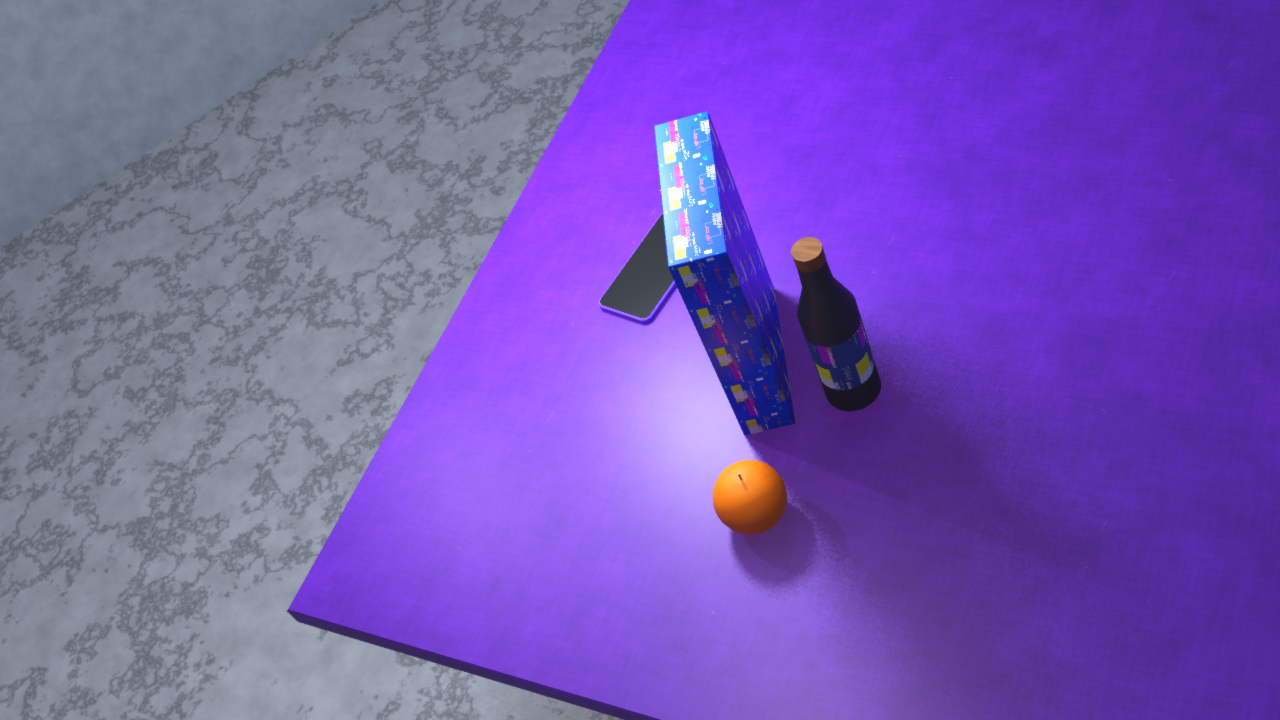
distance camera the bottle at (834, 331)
Approx. 145 cm
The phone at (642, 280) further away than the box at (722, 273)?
Yes
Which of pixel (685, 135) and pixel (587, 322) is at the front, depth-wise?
Pixel (685, 135)
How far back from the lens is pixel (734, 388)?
Approx. 151 cm
